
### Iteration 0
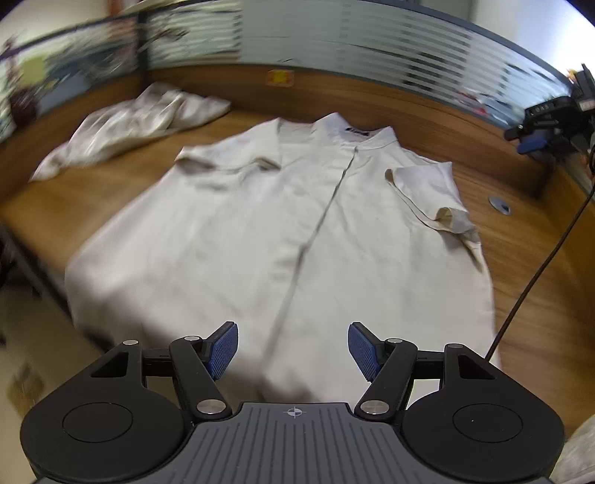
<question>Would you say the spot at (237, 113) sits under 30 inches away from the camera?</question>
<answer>Yes.</answer>
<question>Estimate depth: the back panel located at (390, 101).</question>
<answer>Approximately 21.1 inches.</answer>
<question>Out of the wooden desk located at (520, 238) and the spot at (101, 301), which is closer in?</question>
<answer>The spot at (101, 301).</answer>
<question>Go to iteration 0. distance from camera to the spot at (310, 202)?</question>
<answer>Approximately 14.5 inches.</answer>
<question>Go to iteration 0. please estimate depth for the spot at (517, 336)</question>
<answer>Approximately 9.1 inches.</answer>

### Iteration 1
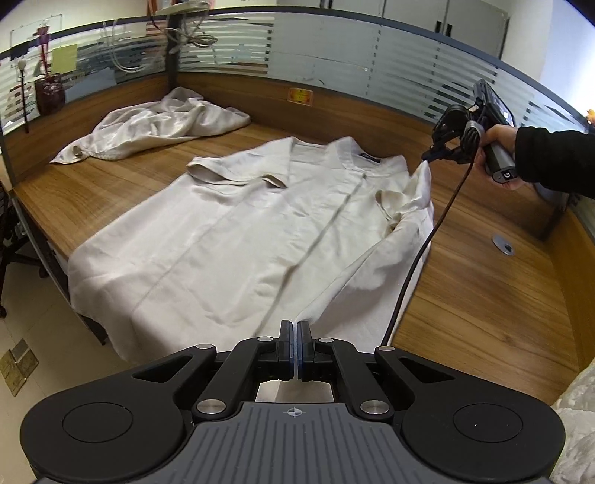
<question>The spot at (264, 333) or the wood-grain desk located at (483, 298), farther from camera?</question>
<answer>The wood-grain desk located at (483, 298).</answer>
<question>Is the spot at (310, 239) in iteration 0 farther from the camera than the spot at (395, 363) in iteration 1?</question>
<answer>Yes.</answer>
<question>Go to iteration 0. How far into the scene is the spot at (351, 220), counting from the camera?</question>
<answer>Approximately 13.7 inches.</answer>
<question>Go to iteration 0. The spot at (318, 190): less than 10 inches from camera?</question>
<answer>No.</answer>
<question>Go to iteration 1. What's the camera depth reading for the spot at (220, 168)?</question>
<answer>Approximately 17.7 inches.</answer>
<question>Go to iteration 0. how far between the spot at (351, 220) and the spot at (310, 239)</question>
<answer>Approximately 2.7 inches.</answer>
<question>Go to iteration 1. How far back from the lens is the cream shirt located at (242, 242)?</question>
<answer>Approximately 13.6 inches.</answer>
